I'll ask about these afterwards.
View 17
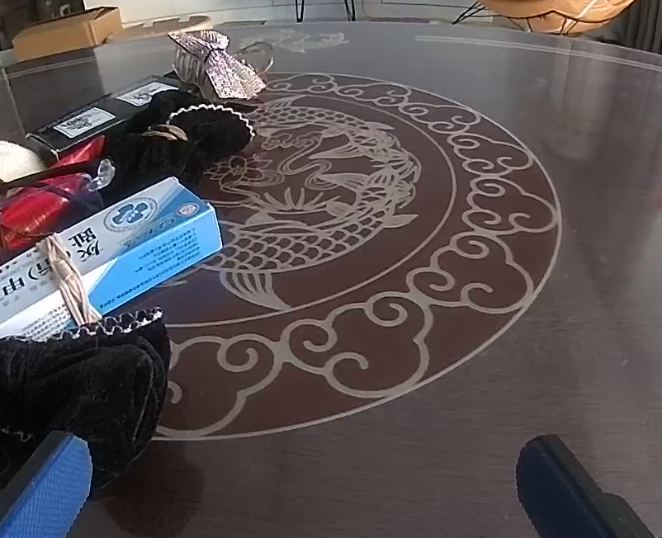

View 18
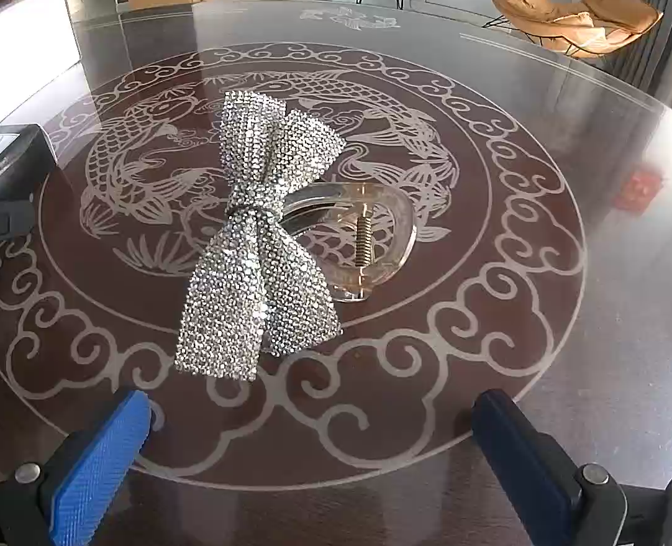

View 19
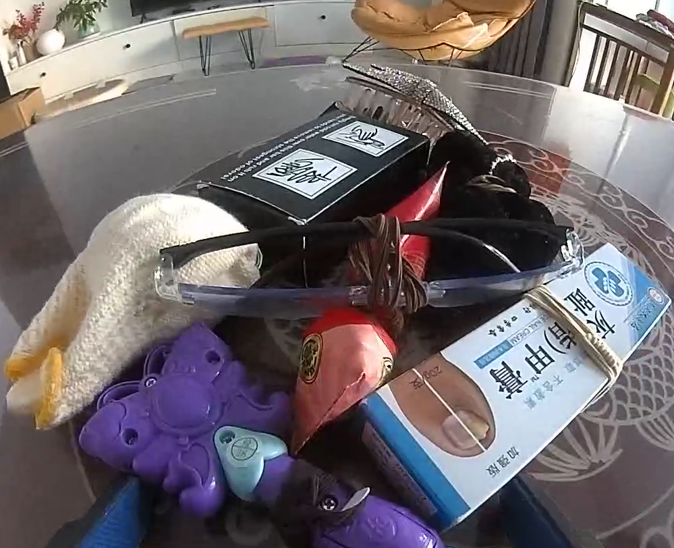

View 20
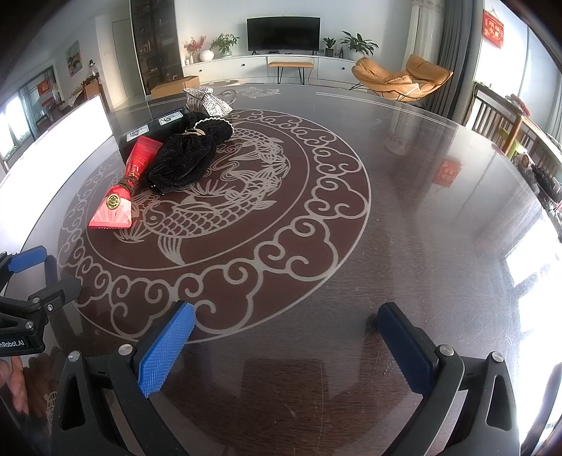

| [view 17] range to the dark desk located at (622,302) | 18.4 centimeters |
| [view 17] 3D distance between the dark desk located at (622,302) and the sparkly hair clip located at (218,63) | 25.9 centimeters |
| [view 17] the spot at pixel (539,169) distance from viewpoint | 26.3 centimeters |
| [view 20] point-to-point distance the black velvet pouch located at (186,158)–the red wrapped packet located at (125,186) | 6.5 centimeters |
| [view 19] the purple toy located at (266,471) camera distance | 9.2 centimeters |
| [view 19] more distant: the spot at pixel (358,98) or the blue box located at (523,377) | The spot at pixel (358,98) |
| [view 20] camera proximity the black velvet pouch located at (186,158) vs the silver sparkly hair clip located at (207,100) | The black velvet pouch |
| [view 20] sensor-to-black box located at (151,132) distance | 20.1 centimeters |
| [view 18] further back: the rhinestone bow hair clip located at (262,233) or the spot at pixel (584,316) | The spot at pixel (584,316) |
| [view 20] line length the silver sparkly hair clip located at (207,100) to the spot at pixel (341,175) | 19.9 centimeters |
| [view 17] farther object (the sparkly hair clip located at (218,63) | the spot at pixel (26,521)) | The sparkly hair clip located at (218,63) |
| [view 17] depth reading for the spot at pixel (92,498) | 13.3 centimeters |
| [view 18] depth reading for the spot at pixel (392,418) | 11.2 centimeters |
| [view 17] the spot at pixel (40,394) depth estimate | 11.8 centimeters |
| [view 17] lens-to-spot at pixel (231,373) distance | 17.0 centimeters |
